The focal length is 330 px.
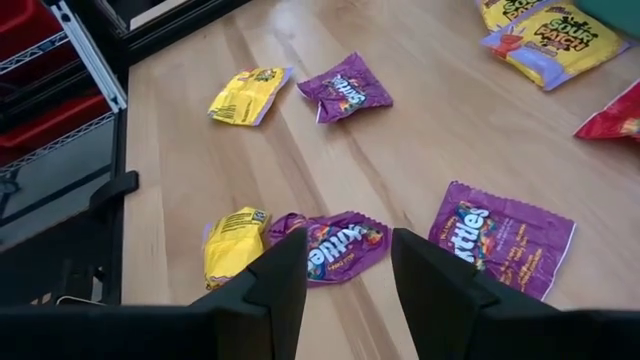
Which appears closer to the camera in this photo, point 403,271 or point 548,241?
point 403,271

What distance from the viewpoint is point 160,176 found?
13.16 inches

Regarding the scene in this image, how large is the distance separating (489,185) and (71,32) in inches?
20.78

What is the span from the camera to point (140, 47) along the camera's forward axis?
19.58 inches

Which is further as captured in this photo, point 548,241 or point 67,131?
point 67,131

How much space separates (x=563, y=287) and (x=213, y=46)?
0.474m

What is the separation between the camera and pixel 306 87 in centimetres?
32.1

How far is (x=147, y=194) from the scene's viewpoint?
0.325m

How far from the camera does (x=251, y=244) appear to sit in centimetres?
22.0

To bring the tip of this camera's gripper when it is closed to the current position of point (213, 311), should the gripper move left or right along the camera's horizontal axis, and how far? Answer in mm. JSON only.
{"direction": "left", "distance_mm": 22}

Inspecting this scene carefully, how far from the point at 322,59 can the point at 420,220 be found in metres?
0.224

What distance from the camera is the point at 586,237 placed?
184 mm

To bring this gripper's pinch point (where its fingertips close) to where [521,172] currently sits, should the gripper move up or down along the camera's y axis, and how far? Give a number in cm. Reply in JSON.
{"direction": "up", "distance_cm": 2.5}

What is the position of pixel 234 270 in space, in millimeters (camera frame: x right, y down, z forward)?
(-56, 57, 209)

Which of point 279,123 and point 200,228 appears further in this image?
point 279,123

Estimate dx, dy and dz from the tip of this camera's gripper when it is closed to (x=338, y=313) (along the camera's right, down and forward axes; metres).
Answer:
(0.001, 0.065, 0.095)

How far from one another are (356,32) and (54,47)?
1.374m

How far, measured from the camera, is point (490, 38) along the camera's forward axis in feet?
0.911

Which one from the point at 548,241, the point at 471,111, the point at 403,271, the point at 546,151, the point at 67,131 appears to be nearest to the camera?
the point at 403,271

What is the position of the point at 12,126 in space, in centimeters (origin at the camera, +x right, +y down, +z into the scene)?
(-49.8, -9.0, 52.0)

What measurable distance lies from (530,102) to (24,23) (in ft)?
5.312

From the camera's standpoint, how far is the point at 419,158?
0.249m

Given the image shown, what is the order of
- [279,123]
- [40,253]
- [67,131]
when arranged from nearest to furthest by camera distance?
1. [279,123]
2. [67,131]
3. [40,253]

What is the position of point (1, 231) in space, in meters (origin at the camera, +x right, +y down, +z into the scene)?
(-1.816, 0.282, 1.829)

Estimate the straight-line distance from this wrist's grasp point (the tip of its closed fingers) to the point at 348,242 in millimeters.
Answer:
107

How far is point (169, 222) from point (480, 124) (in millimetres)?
277

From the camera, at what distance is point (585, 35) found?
252 mm
